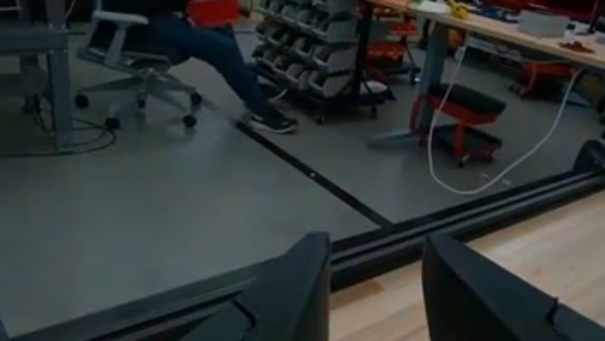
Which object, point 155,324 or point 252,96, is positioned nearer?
point 155,324

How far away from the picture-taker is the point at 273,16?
373.2 centimetres

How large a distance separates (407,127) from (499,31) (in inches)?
48.38

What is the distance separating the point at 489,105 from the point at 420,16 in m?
0.781

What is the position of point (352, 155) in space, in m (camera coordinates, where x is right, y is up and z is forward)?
(0.283, 0.087, 3.109)

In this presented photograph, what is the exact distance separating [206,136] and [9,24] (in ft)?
3.500

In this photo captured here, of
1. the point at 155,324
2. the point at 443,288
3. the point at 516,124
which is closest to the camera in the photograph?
the point at 443,288

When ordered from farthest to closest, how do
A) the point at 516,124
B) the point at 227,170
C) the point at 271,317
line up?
the point at 516,124 > the point at 227,170 > the point at 271,317

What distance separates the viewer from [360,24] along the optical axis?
354.0 centimetres

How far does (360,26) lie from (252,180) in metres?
1.469

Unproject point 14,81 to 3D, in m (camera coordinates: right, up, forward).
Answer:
(-1.335, 0.415, 2.650)

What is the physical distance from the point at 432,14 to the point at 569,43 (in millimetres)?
692

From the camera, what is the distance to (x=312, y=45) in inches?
142.97

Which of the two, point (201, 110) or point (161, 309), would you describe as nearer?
point (161, 309)

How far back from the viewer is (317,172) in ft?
9.264

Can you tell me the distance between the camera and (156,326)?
0.344 metres

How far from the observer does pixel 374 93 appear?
3.881 metres

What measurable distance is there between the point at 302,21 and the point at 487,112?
1.297m

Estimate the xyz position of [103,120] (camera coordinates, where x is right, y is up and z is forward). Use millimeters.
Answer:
(-1070, 269, 3065)

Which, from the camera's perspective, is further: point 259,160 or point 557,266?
point 259,160

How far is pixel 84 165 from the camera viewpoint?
2557 mm

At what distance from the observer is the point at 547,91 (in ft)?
15.132

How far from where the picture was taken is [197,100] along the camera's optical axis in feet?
11.253
